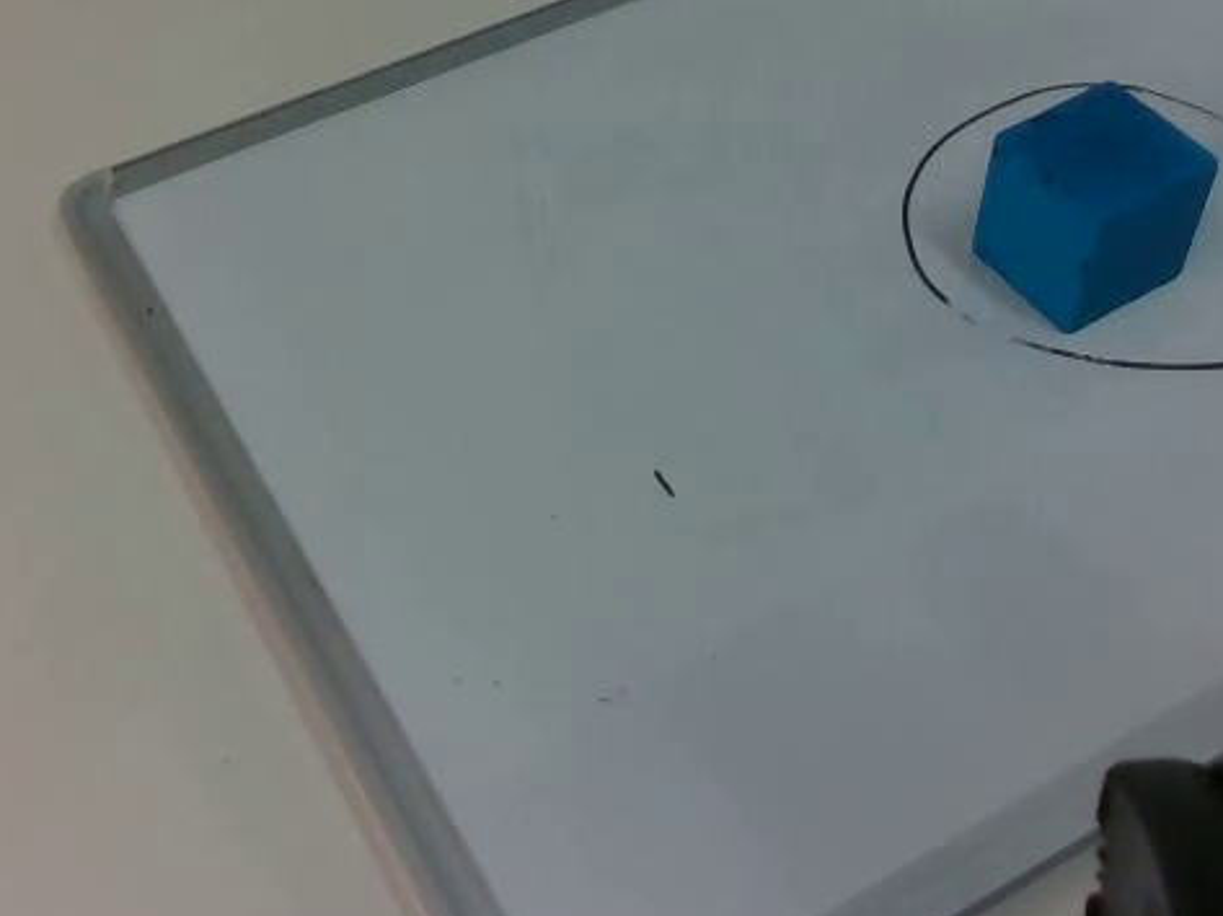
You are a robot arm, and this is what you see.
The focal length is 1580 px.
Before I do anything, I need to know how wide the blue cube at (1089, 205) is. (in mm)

approx. 74 mm

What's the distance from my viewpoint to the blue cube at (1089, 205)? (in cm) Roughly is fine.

approx. 48 cm

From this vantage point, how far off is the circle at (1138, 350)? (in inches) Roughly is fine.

approx. 20 in

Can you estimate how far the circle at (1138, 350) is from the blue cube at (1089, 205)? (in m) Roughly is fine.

approx. 0.06 m

